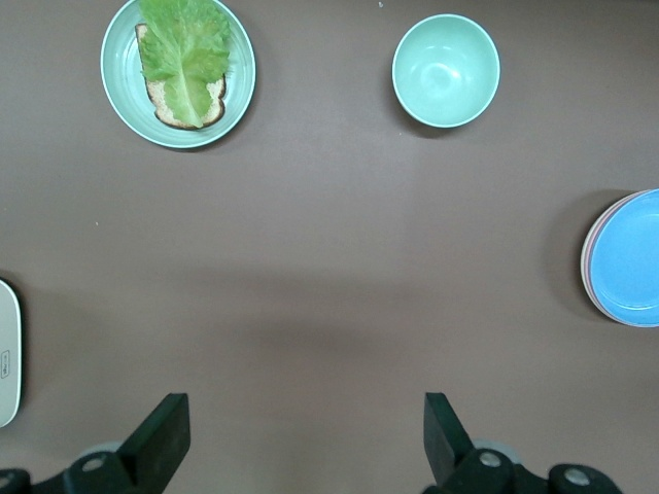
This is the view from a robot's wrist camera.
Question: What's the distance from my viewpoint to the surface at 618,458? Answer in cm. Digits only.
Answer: 61.2

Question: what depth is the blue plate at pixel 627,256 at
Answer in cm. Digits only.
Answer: 56.1

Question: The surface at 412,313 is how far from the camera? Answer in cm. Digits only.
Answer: 58.1

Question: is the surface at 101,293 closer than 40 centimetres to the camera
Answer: No

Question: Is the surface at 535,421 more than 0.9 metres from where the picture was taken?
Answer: No

